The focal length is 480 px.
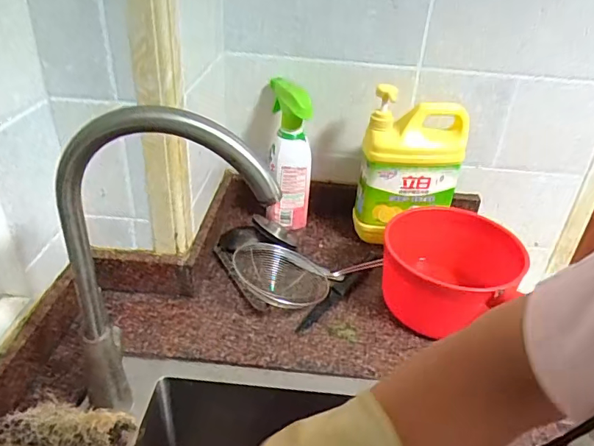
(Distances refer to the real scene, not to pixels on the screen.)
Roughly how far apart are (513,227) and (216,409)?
1.998 ft

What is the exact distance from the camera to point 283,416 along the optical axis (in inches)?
22.37

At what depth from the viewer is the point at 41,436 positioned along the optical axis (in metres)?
0.405

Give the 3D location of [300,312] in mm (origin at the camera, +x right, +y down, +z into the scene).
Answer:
(4, 119, 645)

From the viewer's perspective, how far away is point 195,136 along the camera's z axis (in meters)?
0.323

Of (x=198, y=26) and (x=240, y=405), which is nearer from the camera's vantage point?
(x=240, y=405)

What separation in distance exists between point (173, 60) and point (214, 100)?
25.1 centimetres

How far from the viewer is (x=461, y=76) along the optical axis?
0.735 metres

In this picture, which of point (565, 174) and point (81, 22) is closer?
point (81, 22)

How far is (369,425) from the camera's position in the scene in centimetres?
32.0

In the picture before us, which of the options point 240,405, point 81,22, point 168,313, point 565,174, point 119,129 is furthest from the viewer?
point 565,174

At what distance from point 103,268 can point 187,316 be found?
0.130 m

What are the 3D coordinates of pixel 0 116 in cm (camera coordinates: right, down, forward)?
(-27.9, -10.0, 45.3)

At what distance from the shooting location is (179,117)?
0.320m

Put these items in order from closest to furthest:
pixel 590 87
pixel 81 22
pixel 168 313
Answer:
1. pixel 81 22
2. pixel 168 313
3. pixel 590 87

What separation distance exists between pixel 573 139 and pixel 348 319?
1.570ft

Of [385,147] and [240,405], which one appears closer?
[240,405]

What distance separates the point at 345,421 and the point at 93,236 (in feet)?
1.453

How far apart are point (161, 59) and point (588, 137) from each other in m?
0.670

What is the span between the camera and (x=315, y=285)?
0.698 meters

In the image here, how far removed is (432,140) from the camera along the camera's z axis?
0.722 metres

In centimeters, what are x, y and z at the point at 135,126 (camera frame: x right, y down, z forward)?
(-10.9, -6.5, 32.6)

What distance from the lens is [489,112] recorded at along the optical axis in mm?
753
